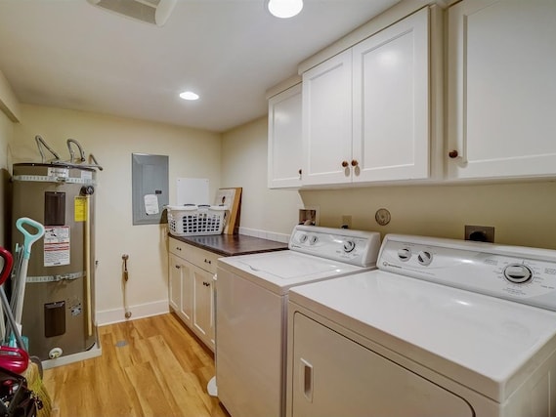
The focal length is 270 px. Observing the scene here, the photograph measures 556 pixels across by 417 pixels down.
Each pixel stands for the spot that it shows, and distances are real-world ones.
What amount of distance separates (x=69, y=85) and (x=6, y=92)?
397mm

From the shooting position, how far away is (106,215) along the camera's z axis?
8.90 ft

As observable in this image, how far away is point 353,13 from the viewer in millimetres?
1309

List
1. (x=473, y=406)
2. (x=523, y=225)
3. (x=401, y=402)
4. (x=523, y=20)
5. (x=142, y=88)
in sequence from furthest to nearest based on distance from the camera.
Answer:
(x=142, y=88), (x=523, y=225), (x=523, y=20), (x=401, y=402), (x=473, y=406)

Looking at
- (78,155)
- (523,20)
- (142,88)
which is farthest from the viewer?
(78,155)

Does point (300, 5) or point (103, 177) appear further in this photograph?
point (103, 177)

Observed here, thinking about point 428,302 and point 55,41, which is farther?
point 55,41

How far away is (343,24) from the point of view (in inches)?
54.9

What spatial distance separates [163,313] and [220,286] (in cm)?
184

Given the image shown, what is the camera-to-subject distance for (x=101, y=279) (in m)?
2.71

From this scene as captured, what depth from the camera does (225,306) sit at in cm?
157

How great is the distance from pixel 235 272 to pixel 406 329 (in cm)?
92

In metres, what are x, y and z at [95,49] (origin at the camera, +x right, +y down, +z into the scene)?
(-1.06, -0.92, 1.53)

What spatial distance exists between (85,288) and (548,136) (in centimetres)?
291

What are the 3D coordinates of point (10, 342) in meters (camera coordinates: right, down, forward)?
(-1.62, 0.81, 1.59)

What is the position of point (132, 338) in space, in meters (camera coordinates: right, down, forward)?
(-1.35, 1.20, 2.48)

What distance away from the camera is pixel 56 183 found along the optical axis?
2003 mm

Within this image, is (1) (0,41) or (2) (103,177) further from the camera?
(2) (103,177)

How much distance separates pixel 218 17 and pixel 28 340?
2.55 m

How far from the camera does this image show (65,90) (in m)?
2.08

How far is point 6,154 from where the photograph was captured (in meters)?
2.07

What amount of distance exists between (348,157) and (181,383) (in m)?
1.88

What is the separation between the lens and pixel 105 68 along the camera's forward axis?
176 centimetres
